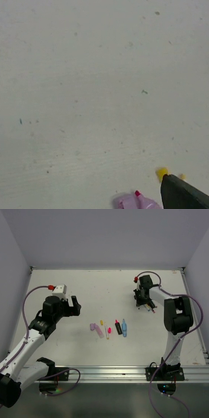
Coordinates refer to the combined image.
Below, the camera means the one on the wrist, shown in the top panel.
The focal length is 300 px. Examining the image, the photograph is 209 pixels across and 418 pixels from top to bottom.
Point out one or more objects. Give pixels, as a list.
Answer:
- small yellow cap (162, 172)

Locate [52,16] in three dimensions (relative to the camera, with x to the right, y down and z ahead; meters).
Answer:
(-0.067, -0.111, 0.383)

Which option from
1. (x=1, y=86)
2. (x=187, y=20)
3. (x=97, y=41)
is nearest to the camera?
(x=1, y=86)

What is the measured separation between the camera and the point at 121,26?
16.06 inches

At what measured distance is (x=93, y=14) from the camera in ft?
1.319

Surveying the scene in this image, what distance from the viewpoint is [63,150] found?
32.9cm

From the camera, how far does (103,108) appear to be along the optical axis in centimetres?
36.1

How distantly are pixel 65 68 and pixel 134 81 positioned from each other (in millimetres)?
90

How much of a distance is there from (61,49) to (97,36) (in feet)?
0.171

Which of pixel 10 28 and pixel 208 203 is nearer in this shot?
pixel 208 203

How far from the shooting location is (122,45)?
398 millimetres

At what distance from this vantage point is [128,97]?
0.376 meters

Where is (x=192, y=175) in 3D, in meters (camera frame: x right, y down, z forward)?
(0.109, 0.089, 0.364)

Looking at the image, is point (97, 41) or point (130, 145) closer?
point (130, 145)

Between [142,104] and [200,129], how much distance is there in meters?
0.085

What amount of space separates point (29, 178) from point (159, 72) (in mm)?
216

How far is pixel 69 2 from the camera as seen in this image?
0.397m

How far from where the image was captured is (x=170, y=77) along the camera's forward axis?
403mm
